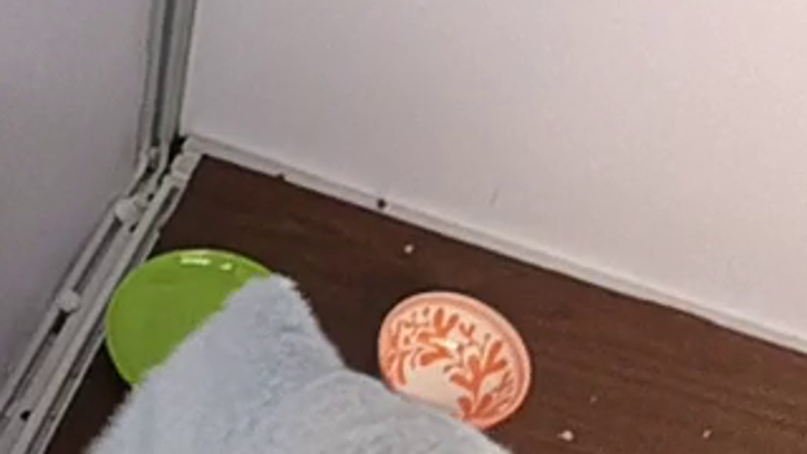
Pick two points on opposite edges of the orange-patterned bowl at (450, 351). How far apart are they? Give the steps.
True span ≈ 11.6 cm
Opposite edges: (383, 321), (528, 387)
Apparent span = √((528 − 383)² + (387 − 321)²) = 159 px
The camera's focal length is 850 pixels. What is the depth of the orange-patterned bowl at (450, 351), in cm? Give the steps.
Depth = focal length × true span / apparent span = 850 × 11.6 / 159 = 62.0 cm
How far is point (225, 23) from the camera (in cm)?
71.8
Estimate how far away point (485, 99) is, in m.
0.697
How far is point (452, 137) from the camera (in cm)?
72.9
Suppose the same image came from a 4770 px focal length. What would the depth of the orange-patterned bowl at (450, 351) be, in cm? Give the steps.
Depth = focal length × true span / apparent span = 4770 × 11.6 / 159 = 348.0 cm
